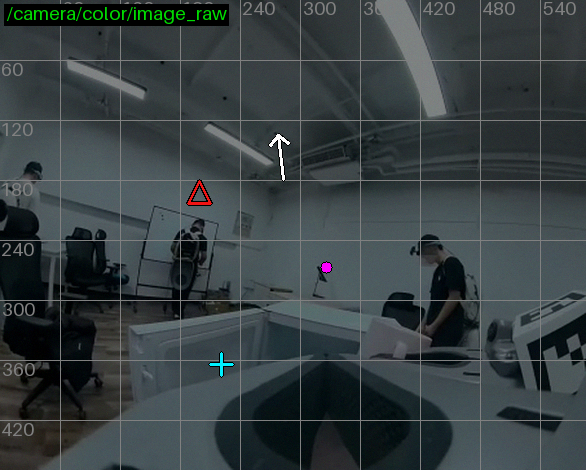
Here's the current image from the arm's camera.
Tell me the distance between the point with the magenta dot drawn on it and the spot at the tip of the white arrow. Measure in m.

2.61 m.

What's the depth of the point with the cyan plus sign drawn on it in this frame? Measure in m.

0.40 m.

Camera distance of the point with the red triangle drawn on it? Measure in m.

4.01 m.

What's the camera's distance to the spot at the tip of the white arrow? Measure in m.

3.54 m.

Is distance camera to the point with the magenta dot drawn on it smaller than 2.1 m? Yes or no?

No.

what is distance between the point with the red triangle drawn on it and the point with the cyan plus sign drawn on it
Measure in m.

4.20 m.

